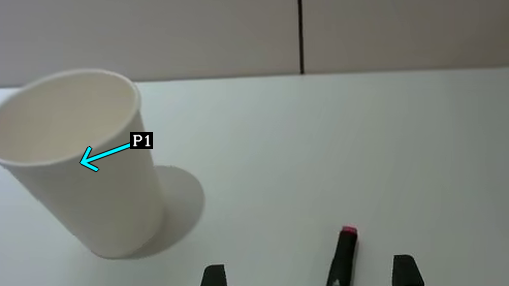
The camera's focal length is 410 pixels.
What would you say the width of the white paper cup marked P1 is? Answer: The white paper cup marked P1: about 0.125 m.
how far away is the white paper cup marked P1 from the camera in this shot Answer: Close to 0.230 m.
